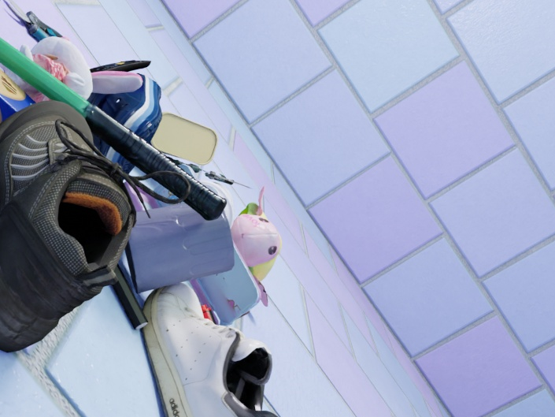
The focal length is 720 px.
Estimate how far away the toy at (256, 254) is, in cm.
114.7
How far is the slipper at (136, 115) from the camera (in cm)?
94.4
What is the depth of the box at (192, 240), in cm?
88.9
